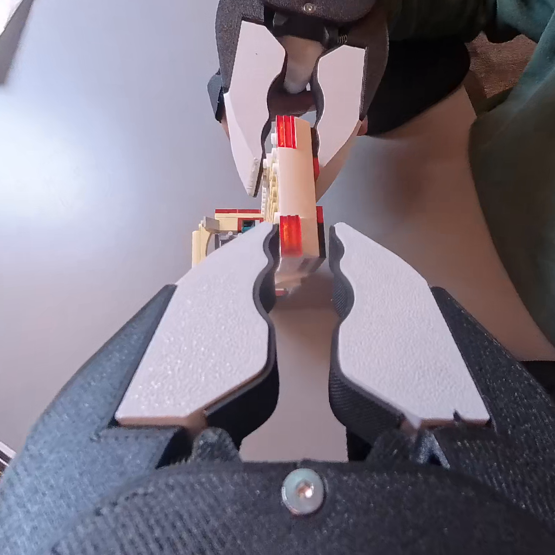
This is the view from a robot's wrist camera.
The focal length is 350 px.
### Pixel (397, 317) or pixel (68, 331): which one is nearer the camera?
Pixel (397, 317)

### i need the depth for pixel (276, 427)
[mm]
303 mm

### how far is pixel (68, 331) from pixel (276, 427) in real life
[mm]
190 mm

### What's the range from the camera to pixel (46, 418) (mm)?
69 mm

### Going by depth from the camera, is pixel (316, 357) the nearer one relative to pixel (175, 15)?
Yes

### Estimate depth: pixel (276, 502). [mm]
52 mm

